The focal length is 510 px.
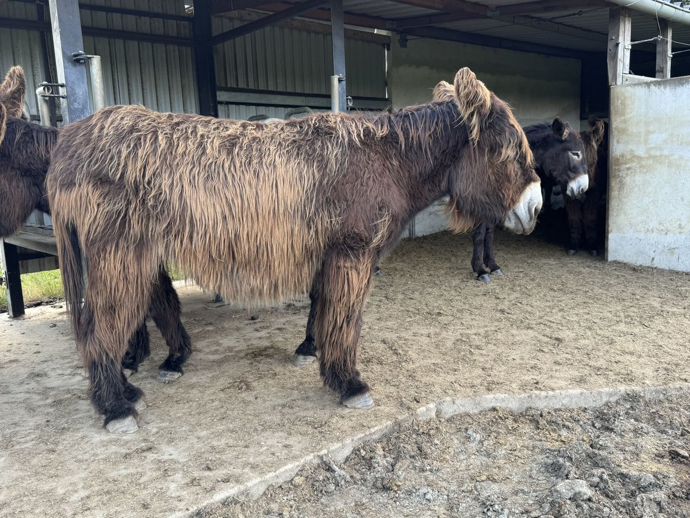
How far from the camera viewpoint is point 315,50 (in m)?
8.80

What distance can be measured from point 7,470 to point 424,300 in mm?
4098

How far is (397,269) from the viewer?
7.17 meters

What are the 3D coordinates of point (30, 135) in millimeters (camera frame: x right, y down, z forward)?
(-2096, -823, 3375)

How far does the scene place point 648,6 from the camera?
20.0ft

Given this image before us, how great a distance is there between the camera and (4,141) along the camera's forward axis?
3332 millimetres

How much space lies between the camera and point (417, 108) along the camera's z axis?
3.20 m

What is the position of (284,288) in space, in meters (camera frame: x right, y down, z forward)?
(-0.37, 0.18, 3.08)

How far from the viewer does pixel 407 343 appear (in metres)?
4.32

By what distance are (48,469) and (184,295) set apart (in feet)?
12.7

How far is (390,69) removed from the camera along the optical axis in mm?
8992

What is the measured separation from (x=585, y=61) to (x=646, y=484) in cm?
1184

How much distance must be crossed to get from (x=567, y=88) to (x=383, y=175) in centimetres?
1054

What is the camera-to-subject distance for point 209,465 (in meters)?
2.52

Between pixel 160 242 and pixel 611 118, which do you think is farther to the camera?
pixel 611 118

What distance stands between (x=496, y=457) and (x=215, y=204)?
2.04 m

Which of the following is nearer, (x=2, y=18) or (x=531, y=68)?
(x=2, y=18)

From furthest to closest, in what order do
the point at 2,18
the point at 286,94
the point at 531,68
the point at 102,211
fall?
the point at 531,68 > the point at 286,94 > the point at 2,18 > the point at 102,211

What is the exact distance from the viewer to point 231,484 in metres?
2.34

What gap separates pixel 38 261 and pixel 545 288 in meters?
6.55

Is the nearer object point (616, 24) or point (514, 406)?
point (514, 406)

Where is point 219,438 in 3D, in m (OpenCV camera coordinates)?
(-0.70, 1.00, 2.81)

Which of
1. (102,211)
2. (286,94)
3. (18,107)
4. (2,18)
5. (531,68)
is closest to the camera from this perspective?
(102,211)
